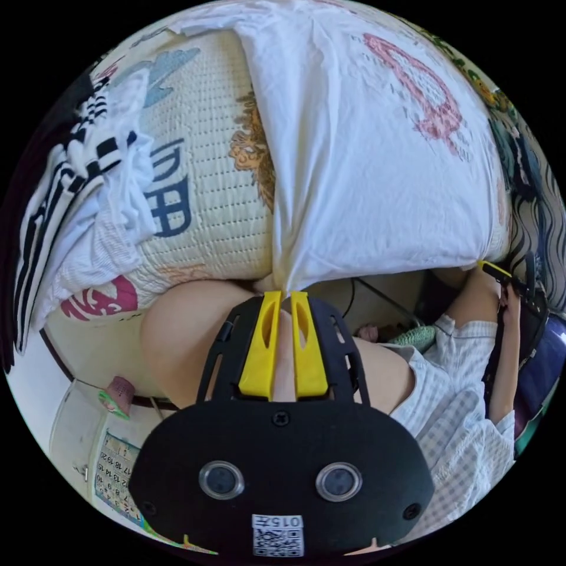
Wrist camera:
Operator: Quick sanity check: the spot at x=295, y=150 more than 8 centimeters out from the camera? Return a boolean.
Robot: true
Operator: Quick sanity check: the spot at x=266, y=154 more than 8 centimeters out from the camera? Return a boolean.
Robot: true
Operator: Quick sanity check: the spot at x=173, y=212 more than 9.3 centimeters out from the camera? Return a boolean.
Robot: true
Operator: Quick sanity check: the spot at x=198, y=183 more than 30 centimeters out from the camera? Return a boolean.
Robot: false
